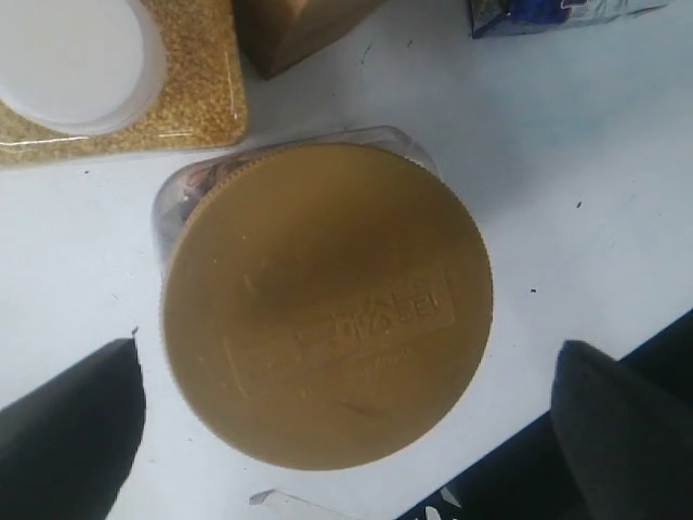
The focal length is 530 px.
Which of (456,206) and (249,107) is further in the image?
(249,107)

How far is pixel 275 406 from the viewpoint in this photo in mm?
151

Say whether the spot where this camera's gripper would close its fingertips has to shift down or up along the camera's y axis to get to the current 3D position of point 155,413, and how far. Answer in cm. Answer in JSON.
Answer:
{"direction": "down", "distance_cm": 6.7}

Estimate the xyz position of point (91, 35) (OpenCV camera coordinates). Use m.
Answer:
(-0.062, -0.049, 0.132)

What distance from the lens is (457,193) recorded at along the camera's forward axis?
31.9 centimetres

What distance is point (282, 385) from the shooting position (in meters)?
0.151

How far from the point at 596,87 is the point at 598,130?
0.085ft

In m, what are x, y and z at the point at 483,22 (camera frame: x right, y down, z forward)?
(0.073, -0.112, 0.282)

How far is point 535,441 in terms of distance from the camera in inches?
13.59

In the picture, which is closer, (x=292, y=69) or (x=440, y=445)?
(x=292, y=69)

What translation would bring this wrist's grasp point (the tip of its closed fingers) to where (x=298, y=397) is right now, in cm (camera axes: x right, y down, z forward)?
(-1.5, 1.4, 3.3)

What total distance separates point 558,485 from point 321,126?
0.276 meters

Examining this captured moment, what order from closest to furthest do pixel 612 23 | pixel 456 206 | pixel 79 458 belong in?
pixel 79 458, pixel 456 206, pixel 612 23

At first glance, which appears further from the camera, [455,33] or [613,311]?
[613,311]

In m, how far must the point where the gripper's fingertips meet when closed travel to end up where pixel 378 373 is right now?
0.038

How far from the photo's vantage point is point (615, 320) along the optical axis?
1.130ft

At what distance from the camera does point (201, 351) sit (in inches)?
5.73

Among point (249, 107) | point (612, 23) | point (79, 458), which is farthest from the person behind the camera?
point (612, 23)

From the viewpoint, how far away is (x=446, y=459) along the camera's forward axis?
0.332 meters

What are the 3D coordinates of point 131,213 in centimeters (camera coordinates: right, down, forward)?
(-11.4, -1.2, 28.7)

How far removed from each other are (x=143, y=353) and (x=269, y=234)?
18.7 cm

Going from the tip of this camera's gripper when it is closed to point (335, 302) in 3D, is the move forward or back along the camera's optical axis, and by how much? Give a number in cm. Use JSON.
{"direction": "forward", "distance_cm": 3.1}

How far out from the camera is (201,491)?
1.009 feet

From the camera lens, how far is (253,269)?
14.6 centimetres

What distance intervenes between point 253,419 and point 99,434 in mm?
56

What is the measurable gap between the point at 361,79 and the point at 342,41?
0.023 meters

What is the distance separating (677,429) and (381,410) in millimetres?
88
